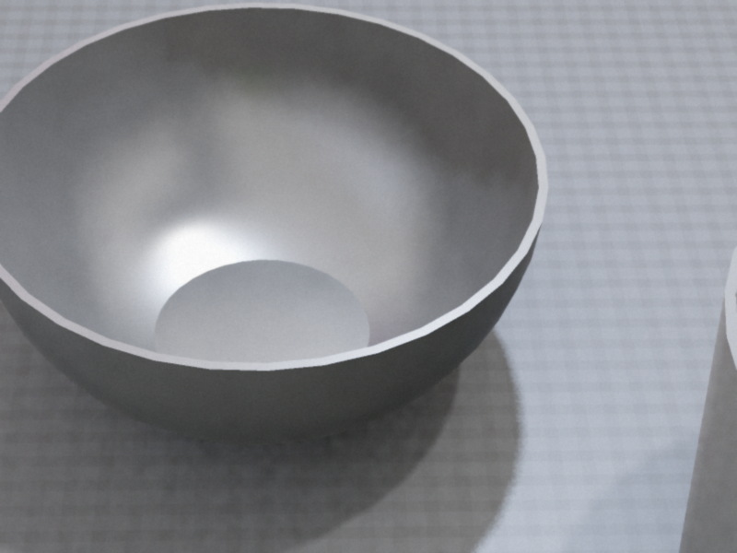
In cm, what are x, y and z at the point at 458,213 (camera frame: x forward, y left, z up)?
(63.5, -3.2, 2.2)

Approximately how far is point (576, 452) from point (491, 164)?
10.4cm

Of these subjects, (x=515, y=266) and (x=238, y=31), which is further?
(x=238, y=31)

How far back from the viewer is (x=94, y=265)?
24.92 inches

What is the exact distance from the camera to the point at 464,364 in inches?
24.61

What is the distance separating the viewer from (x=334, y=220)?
662 millimetres

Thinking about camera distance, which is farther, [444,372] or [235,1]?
[235,1]

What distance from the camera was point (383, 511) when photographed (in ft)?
1.89

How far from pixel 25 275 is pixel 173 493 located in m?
0.09

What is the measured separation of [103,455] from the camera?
590 mm

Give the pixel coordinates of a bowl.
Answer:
[263, 217]

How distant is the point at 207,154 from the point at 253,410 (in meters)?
0.16

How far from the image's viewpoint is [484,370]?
2.044 feet

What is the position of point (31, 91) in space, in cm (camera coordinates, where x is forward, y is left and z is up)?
(61.2, 11.5, 6.3)

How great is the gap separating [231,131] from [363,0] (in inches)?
5.98

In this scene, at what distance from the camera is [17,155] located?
2.003 ft

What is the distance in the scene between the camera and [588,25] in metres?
0.78

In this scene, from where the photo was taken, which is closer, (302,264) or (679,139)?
(302,264)
